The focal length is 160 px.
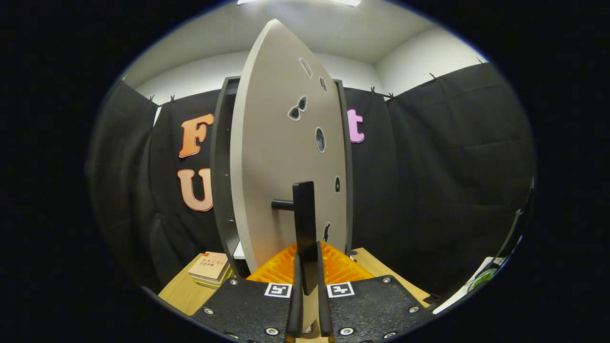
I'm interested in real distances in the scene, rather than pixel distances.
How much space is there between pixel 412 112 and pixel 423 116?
0.027m

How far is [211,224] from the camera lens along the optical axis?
0.224 m

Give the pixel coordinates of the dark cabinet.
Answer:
[220, 166]

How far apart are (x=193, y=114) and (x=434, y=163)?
1.466 feet

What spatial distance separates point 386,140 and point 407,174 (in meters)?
0.081

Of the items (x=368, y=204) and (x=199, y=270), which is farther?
(x=368, y=204)

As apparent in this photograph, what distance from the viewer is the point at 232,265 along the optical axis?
95 mm

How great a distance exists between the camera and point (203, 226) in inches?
8.71

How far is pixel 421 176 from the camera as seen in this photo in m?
0.225

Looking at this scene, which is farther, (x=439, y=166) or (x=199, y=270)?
(x=439, y=166)

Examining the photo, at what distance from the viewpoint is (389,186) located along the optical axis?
25.7 cm

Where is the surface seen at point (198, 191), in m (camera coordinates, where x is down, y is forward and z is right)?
(0.027, 0.217, -0.190)

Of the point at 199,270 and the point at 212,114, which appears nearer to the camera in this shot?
the point at 199,270

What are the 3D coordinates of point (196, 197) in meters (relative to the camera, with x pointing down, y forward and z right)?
(0.040, 0.217, -0.196)

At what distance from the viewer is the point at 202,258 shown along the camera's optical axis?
0.142 m

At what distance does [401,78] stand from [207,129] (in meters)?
0.438

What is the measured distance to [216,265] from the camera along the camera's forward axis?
13.4 centimetres

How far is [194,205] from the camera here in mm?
216
